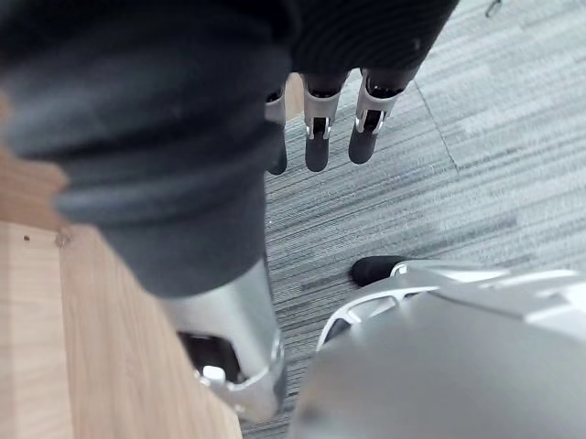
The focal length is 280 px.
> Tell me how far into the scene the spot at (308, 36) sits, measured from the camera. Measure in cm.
It's about 6.3 centimeters away.
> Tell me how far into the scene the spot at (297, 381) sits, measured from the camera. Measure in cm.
It's about 55.7 centimeters away.
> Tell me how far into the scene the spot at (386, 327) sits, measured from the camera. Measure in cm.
It's about 15.7 centimeters away.
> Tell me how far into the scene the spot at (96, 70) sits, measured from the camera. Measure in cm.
It's about 3.8 centimeters away.
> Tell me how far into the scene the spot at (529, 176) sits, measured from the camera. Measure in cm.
It's about 51.6 centimeters away.
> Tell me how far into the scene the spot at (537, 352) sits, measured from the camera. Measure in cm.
It's about 10.5 centimeters away.
